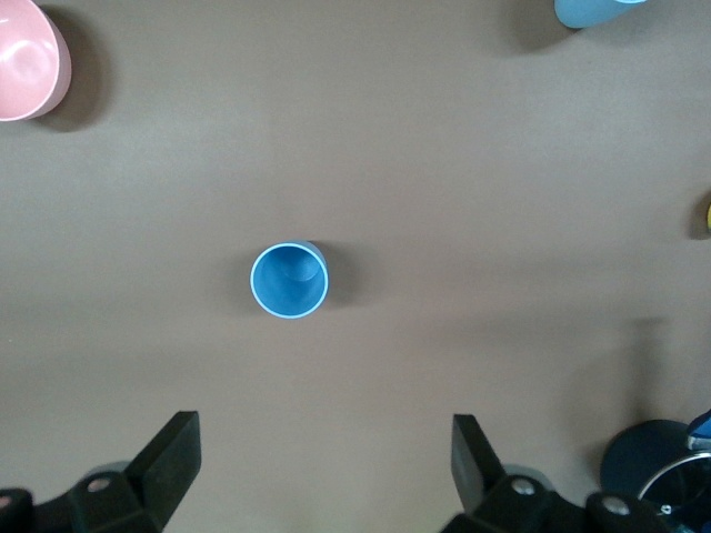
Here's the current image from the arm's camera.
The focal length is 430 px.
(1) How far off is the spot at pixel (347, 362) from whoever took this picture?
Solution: About 56.5 cm
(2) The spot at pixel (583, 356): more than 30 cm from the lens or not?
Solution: Yep
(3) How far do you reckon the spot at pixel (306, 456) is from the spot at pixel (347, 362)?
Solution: About 15.2 cm
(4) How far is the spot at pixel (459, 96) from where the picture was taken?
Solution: About 49.7 cm
